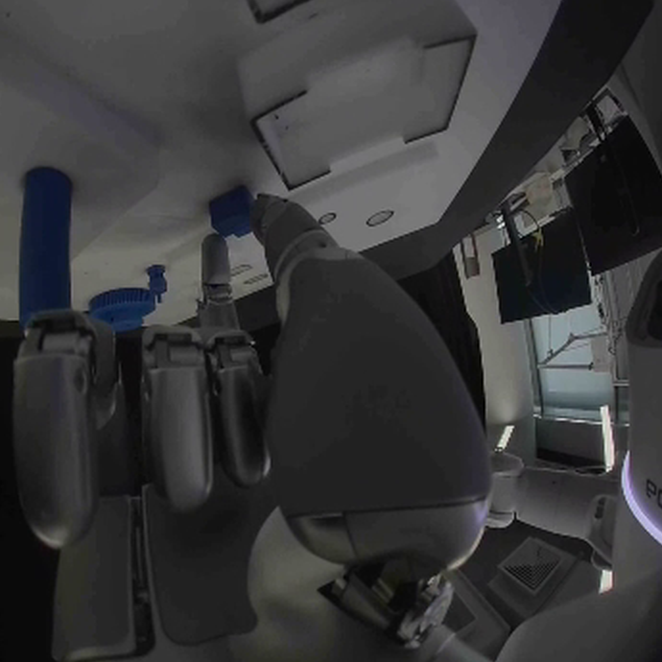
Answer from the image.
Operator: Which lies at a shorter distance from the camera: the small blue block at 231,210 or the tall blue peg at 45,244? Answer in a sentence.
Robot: I'd say the tall blue peg.
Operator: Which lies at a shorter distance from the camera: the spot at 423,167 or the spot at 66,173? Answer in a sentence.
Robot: I'd say the spot at 66,173.
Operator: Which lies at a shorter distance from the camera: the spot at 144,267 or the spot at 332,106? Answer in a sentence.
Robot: I'd say the spot at 332,106.
